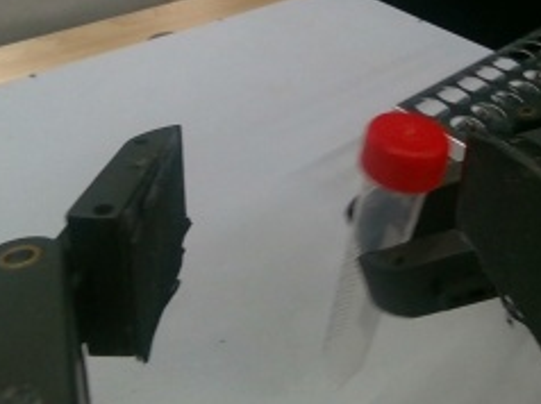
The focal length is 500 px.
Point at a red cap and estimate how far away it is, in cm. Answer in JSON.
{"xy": [405, 146], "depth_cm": 11.6}
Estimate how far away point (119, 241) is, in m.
0.073
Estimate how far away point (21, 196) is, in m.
0.301
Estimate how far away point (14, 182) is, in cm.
30.9
